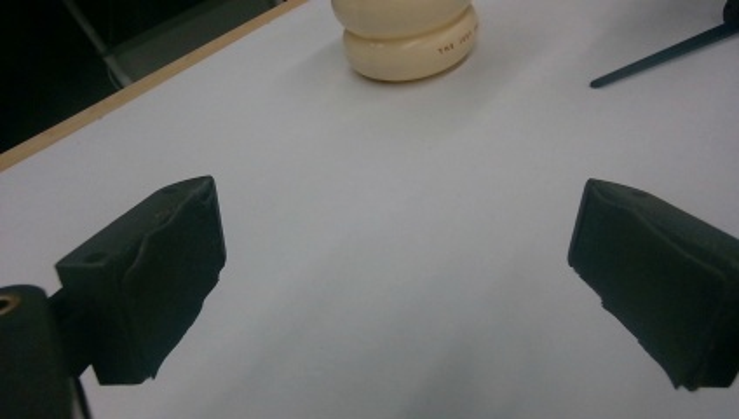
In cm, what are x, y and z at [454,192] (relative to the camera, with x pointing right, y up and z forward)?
(4.4, 0.9, 19.6)

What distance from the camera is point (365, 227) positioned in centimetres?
19.2

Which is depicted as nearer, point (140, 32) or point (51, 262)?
point (51, 262)

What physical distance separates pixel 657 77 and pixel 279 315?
0.26 meters

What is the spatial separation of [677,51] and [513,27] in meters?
0.11

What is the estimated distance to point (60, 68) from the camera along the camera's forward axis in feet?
4.18

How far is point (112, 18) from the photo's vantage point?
1.37m

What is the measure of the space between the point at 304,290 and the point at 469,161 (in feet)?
0.37

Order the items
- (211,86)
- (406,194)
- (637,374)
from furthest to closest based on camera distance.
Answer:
(211,86) → (406,194) → (637,374)

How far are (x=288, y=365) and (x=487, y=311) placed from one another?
0.270ft

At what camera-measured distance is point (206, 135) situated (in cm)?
28.8

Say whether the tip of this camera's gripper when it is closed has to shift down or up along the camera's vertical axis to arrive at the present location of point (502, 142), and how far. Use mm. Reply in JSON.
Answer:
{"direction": "up", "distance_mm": 40}

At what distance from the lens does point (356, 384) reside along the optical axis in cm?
14.1

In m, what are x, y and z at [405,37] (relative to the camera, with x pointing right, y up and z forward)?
(0.024, 0.115, 0.251)

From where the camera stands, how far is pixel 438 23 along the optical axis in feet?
0.81

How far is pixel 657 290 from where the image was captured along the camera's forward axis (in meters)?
0.07

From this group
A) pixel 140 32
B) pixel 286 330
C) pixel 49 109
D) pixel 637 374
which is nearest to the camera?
pixel 637 374

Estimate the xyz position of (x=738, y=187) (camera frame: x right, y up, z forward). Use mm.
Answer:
(160, 10, 163)

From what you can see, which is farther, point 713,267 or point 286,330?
point 286,330

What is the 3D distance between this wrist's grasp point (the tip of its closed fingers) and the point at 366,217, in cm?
8.6

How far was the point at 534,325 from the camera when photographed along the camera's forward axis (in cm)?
14.2

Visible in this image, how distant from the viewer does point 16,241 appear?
24.4cm

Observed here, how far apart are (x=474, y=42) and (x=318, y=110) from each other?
0.14 metres

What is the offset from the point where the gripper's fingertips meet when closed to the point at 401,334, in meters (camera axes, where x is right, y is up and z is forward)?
(0.003, -0.048, 0.039)

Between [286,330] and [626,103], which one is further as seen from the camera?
[626,103]

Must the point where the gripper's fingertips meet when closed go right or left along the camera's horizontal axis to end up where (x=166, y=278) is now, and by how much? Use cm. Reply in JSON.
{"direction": "left", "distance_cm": 4.8}
